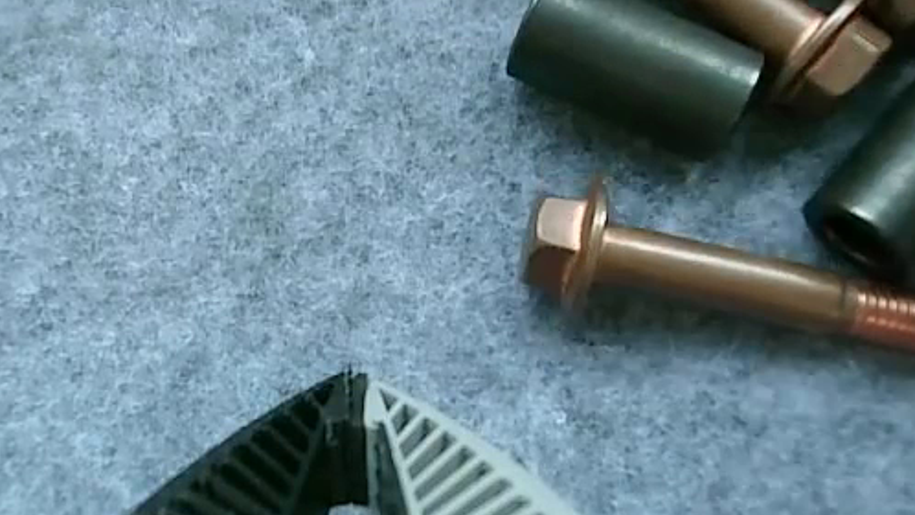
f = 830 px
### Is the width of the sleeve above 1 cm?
Yep.

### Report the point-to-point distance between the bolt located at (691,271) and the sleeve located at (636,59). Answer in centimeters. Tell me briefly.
4 cm or so.

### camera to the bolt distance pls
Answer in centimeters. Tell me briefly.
Looks like 16 cm.

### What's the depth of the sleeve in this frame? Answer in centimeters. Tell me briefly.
Maybe 16 cm.

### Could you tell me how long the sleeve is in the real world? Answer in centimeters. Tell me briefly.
Around 4 cm, longest side.

